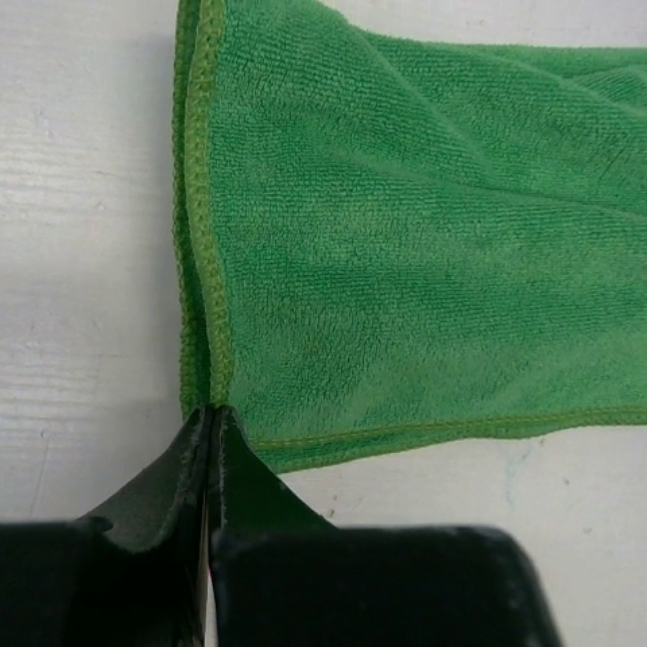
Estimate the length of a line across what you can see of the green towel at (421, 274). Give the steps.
True size ≈ 12.9 cm
Opposite edges: (421, 43), (421, 445)
Apparent size = 445 - 43 = 402 px
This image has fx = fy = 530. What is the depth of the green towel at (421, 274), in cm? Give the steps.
Distance from the camera = focal length × true size / apparent size = 530 × 12.9 / 402 = 17.0 cm
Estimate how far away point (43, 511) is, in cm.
16.5
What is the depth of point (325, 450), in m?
0.17
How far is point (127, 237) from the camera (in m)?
0.16
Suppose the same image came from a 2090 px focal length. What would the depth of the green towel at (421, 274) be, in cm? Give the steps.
Distance from the camera = focal length × true size / apparent size = 2090 × 12.9 / 402 = 67.1 cm
